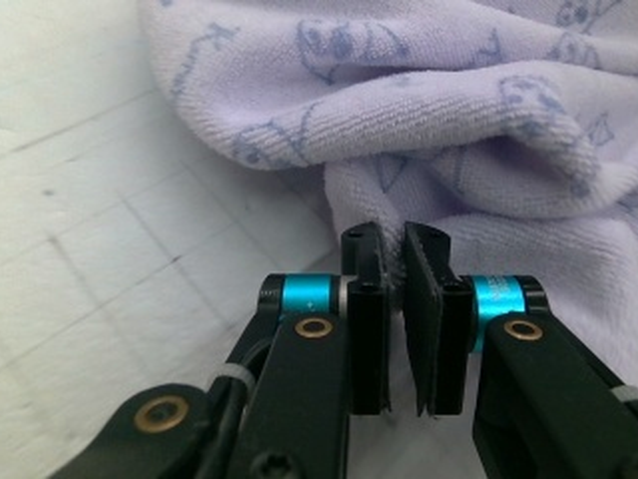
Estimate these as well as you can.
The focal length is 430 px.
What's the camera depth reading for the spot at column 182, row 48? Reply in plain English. That's 90 millimeters.
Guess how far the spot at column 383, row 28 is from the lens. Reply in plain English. Around 93 millimeters.
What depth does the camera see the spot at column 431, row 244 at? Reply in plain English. Its depth is about 90 millimeters.
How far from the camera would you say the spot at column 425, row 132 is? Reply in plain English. I'd say 87 millimeters.
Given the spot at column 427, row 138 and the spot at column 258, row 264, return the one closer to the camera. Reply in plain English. Going with the spot at column 427, row 138.
